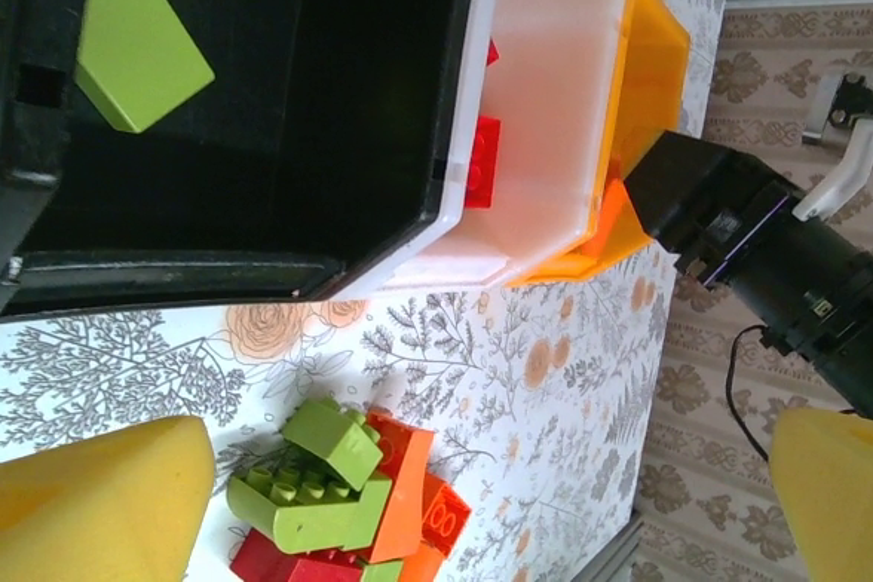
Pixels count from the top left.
Q1. Going by the picture, should the orange bin @ (655,40) be shifted right or left to make it less off-centre?
A1. left

Q2. Drag the orange bin @ (655,40) horizontally toward the nearest side edge of the frame. Which of its sides is at the back, right or left?
A2. left

